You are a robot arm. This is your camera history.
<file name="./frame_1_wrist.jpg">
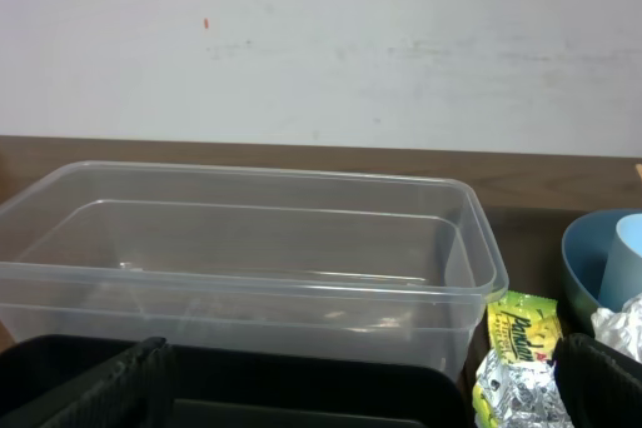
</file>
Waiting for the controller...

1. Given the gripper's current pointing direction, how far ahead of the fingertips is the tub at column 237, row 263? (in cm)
23.5 cm
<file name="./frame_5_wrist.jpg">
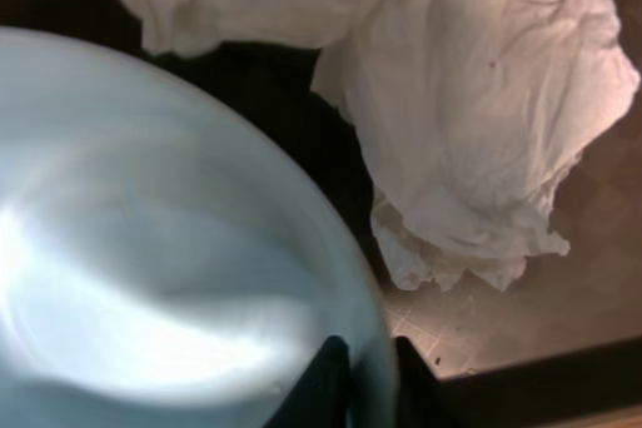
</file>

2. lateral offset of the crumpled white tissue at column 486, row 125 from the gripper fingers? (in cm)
2.6 cm to the right
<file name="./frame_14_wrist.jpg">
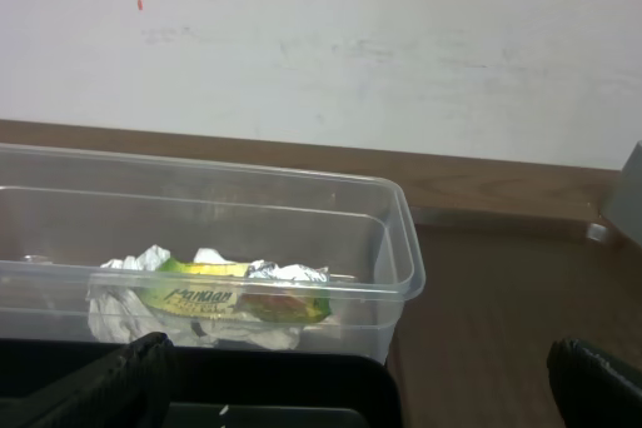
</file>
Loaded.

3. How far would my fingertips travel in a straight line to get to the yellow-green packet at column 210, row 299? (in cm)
15.1 cm
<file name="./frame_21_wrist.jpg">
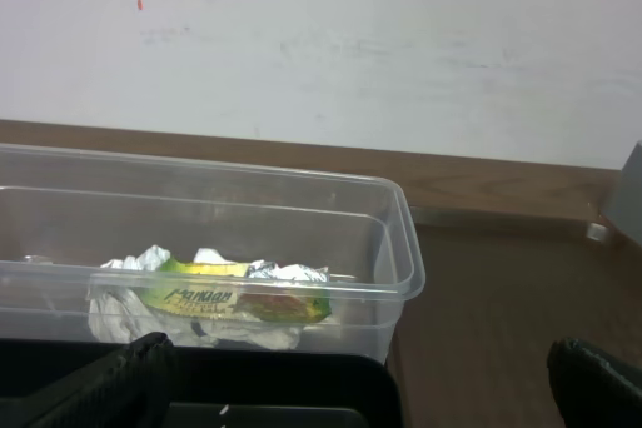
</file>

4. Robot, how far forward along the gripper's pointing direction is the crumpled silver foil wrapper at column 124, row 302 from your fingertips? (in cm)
10.3 cm
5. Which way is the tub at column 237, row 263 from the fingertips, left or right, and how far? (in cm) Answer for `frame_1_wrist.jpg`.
11.3 cm to the left
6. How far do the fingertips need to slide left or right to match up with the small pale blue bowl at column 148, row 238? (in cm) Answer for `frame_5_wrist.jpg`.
5.5 cm to the left
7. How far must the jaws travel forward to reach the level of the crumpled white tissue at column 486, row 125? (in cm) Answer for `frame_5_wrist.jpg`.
1.2 cm
